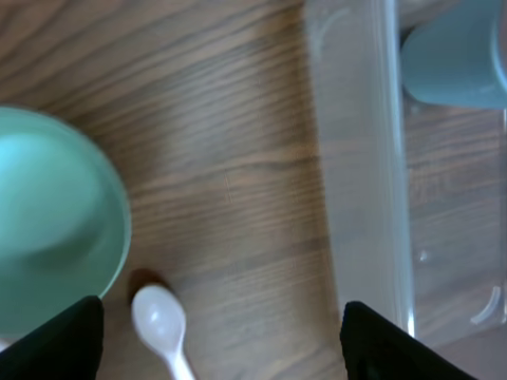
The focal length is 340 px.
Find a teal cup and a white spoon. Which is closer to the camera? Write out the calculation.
Teal cup: at (8, 206), depth ≈ 21.3 cm
White spoon: at (158, 317), depth ≈ 23.6 cm
Comparison: 21.3 < 23.6
Answer: teal cup
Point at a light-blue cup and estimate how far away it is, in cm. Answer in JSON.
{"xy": [483, 54], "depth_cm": 17.0}
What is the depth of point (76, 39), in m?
0.206
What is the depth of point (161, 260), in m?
0.240
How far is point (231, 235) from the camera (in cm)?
24.7
